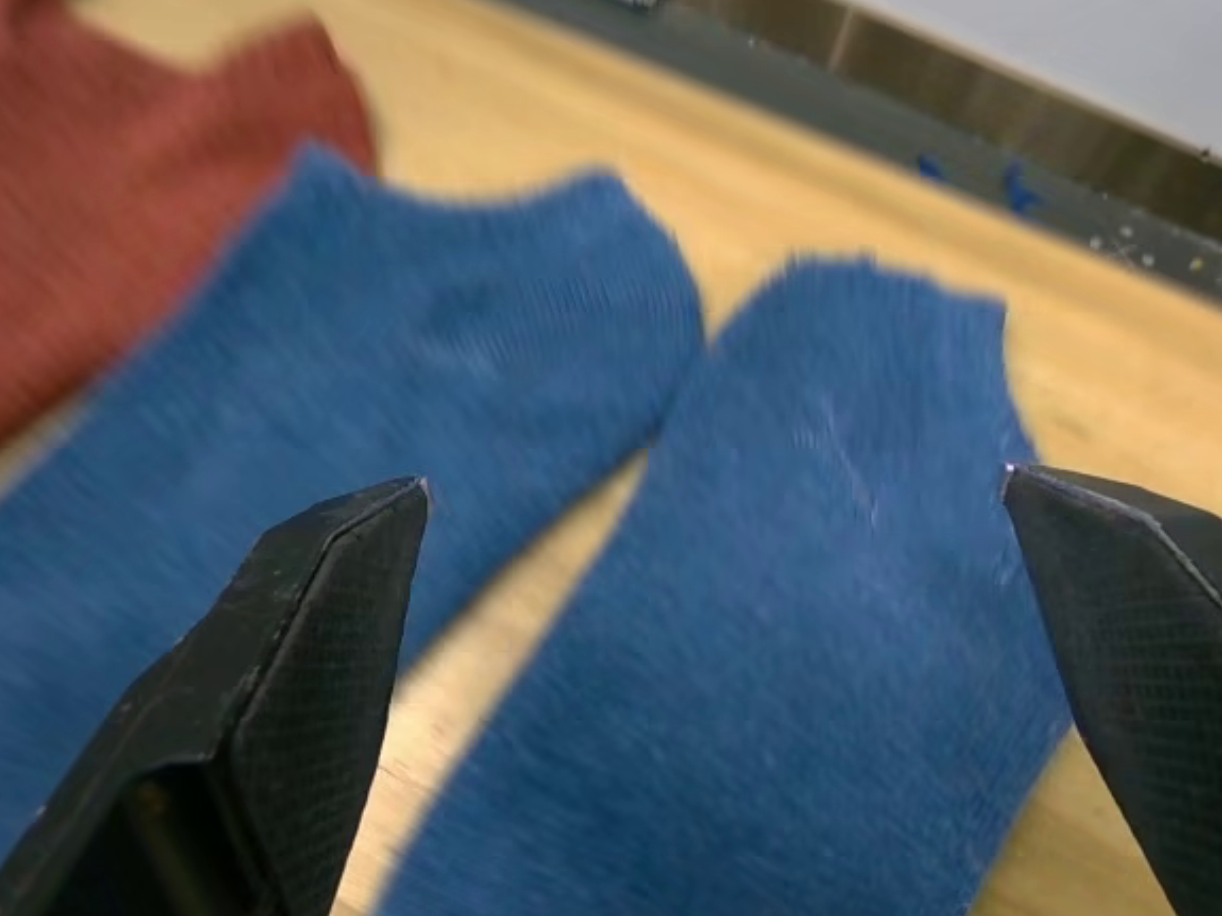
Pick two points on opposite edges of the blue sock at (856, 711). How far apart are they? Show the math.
Actual size ≈ 8.1 cm
Endpoints: (600, 559), (1016, 807)
Size in the image = sqrt((1016 - 600)^2 + (807 - 559)^2) = 484 px
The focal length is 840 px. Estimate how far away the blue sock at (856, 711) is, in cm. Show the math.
Depth = focal length * actual size / size in the image = 840 * 8.1 / 484 = 14.1 cm
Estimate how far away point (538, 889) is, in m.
0.13
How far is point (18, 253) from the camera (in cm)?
17.5
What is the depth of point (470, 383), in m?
0.17
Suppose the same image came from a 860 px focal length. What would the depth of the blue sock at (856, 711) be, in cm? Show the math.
Depth = focal length * actual size / size in the image = 860 * 8.1 / 484 = 14.4 cm
